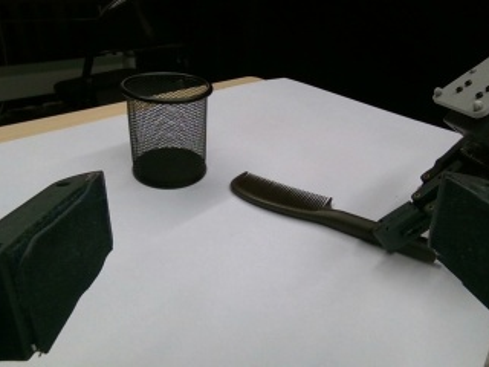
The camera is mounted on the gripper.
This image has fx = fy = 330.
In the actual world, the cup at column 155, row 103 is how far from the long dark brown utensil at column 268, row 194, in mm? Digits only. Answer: 143
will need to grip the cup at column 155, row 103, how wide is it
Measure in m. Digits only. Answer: 0.075
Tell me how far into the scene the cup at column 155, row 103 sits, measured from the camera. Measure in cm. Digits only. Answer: 29.6
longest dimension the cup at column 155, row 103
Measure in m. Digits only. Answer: 0.124
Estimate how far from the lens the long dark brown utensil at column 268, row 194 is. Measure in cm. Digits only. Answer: 34.7
